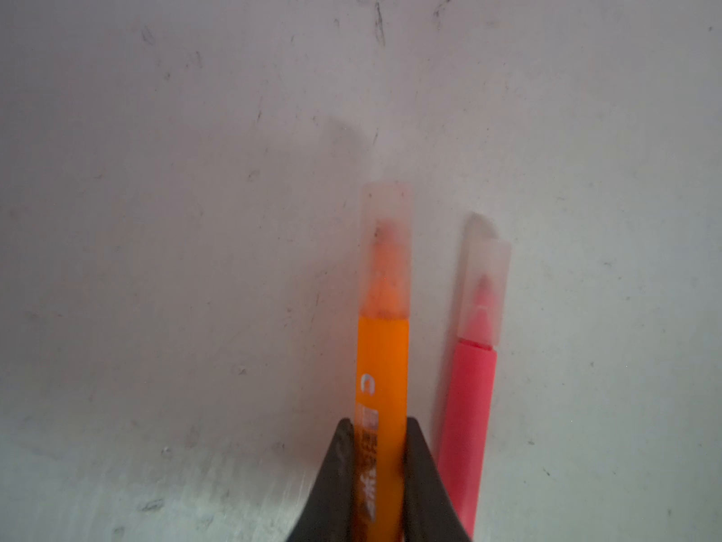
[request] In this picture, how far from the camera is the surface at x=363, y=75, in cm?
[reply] 12.0 cm
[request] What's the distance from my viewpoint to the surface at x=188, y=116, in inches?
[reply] 4.4 in
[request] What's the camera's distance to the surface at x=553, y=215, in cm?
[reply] 12.6 cm
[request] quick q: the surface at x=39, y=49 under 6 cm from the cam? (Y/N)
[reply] N
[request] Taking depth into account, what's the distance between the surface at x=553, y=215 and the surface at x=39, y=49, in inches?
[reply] 7.8 in
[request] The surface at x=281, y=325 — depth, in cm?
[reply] 11.0 cm
